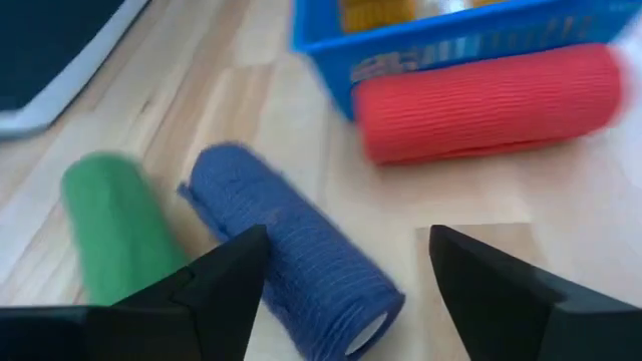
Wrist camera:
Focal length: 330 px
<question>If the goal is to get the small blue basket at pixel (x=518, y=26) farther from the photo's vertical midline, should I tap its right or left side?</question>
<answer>left</answer>
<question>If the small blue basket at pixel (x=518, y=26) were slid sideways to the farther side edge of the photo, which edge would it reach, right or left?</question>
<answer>left</answer>
